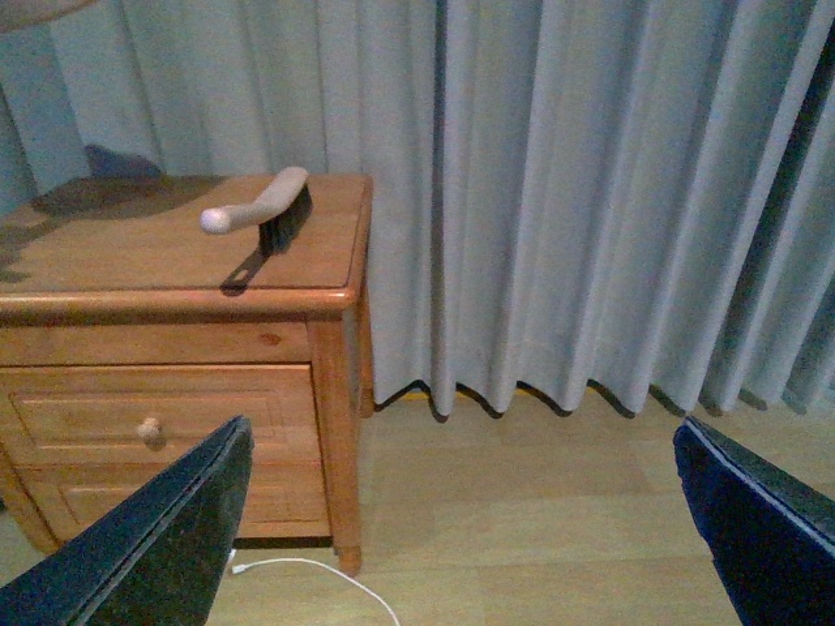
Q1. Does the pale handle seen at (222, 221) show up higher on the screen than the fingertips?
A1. yes

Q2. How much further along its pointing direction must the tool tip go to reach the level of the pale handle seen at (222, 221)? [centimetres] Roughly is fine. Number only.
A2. 36

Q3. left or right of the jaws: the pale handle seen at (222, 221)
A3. left

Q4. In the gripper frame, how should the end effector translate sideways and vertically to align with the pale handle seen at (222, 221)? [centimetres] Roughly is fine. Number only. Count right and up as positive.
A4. [-18, -8]

